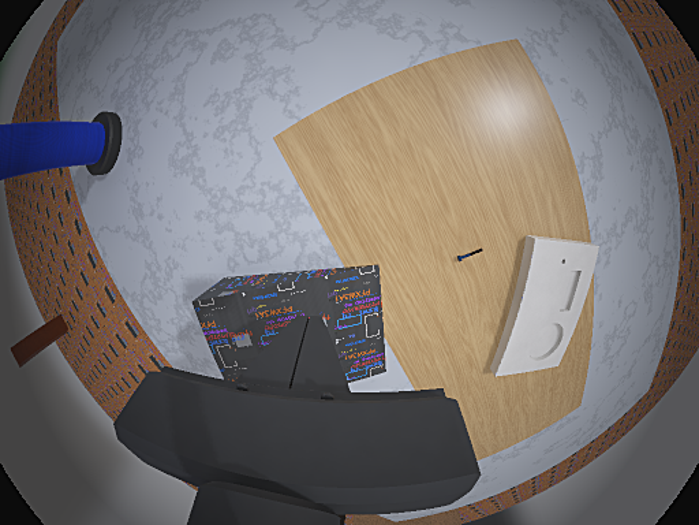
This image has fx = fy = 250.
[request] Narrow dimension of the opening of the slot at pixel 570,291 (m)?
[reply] 0.018
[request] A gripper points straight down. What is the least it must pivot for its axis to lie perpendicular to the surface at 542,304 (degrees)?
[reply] 0
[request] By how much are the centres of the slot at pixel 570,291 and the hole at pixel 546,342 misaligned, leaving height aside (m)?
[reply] 0.067
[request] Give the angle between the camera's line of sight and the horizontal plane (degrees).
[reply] 71
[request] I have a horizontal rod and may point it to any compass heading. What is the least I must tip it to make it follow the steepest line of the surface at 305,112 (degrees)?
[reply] 1
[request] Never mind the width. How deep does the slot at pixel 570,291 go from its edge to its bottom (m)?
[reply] 0.006
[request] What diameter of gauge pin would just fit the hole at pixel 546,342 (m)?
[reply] 0.054
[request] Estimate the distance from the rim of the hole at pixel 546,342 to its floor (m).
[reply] 0.007
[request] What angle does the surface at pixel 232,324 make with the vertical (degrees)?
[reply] 70
